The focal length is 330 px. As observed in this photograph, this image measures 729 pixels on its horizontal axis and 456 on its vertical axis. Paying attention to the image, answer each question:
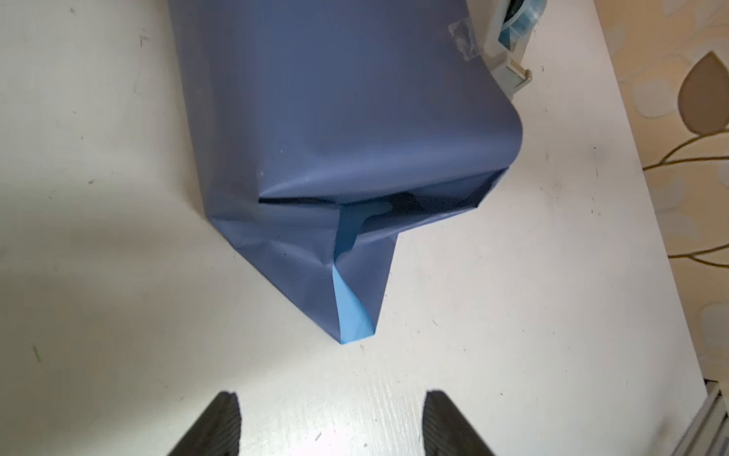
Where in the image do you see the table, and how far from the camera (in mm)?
(21, 186), 115 mm

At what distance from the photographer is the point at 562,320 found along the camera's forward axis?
32.4cm

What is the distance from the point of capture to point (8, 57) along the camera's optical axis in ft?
0.388

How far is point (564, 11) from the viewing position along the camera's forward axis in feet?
1.582

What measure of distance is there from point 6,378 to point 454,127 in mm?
196

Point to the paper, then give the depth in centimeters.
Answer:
(323, 86), 11.7 centimeters

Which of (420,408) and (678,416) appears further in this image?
(678,416)

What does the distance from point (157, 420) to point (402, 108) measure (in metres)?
0.158

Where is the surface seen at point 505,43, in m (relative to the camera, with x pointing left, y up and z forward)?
(-0.120, 0.149, 0.292)

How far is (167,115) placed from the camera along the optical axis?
5.90 inches

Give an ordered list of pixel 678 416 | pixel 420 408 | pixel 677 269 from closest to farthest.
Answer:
pixel 420 408 < pixel 678 416 < pixel 677 269

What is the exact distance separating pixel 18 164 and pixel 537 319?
35.4 cm

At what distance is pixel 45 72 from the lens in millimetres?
125

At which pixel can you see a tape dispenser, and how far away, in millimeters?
(505, 20), 287 millimeters

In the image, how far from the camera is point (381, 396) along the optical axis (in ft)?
0.636

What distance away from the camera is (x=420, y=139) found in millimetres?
136

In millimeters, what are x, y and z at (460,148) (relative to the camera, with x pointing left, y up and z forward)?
(-42, 33, 149)

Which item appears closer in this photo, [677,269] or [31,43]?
[31,43]

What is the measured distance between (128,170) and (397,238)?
15.7 centimetres

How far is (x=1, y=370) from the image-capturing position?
0.342 feet
